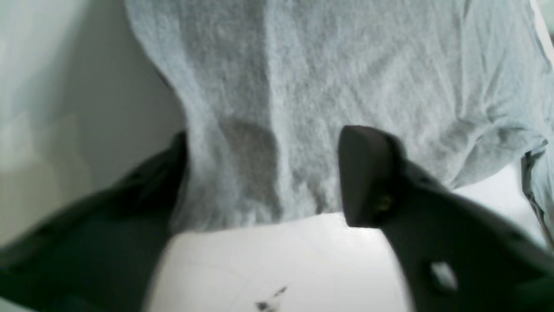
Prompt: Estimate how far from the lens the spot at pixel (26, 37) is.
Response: 96 mm.

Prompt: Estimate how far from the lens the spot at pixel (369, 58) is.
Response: 186 mm.

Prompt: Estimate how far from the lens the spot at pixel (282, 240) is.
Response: 134 mm.

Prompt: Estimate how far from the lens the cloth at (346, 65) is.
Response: 174 mm.

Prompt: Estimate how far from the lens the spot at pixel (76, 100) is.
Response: 101 mm.

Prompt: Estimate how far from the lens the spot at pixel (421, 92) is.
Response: 210 mm.

